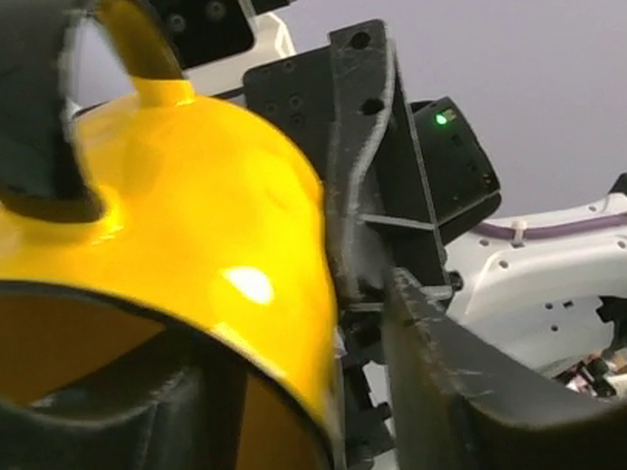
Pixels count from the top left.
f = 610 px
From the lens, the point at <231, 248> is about 10.5 cm away.
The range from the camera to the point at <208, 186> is 11.3 cm.
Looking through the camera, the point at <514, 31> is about 68.4 cm away.
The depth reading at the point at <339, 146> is 17.5 cm.
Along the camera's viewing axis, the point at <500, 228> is 38.5 cm out.
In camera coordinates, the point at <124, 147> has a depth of 11.5 cm.
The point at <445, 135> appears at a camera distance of 28.5 cm.
